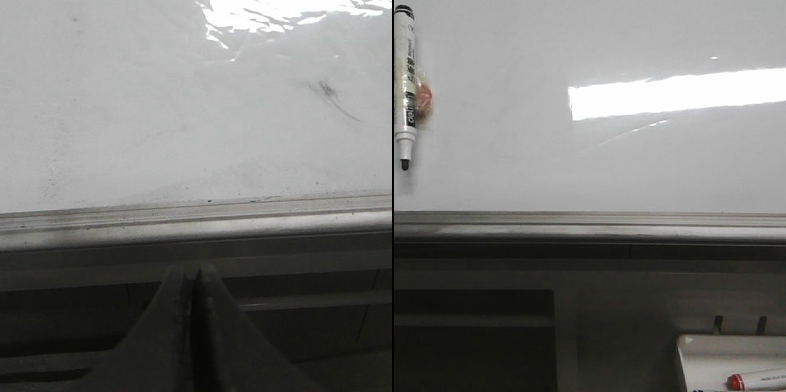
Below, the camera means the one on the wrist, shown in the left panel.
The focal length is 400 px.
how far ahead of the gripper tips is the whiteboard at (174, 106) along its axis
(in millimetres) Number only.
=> 116
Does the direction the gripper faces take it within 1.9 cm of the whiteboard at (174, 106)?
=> nope
